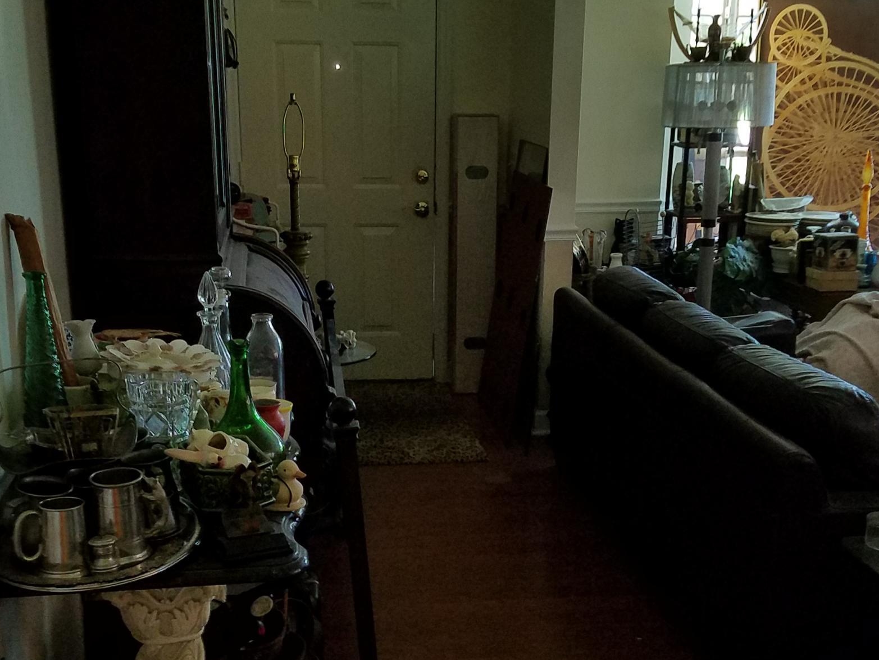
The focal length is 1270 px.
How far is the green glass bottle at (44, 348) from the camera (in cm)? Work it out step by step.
Endpoints: (43, 273), (43, 426)
True size ≈ 32.6 cm
Size in the image = 426 - 273 = 153 px
Depth = focal length · true size / size in the image = 1270 · 32.6 / 153 = 270.6 cm
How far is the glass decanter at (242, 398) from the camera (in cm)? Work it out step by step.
Endpoints: (228, 340), (272, 460)
True size ≈ 24.2 cm
Size in the image = √((272 - 228)² + (460 - 340)²) = 128 px
Depth = focal length · true size / size in the image = 1270 · 24.2 / 128 = 240.1 cm
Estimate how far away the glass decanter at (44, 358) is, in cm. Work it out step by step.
Endpoints: (44, 273), (44, 426)
True size ≈ 32.5 cm
Size in the image = 426 - 273 = 153 px
Depth = focal length · true size / size in the image = 1270 · 32.5 / 153 = 269.8 cm
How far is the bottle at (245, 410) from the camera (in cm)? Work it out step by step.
Endpoints: (229, 340), (272, 459)
True size ≈ 24.2 cm
Size in the image = √((272 - 229)² + (459 - 340)²) = 127 px
Depth = focal length · true size / size in the image = 1270 · 24.2 / 127 = 242.0 cm
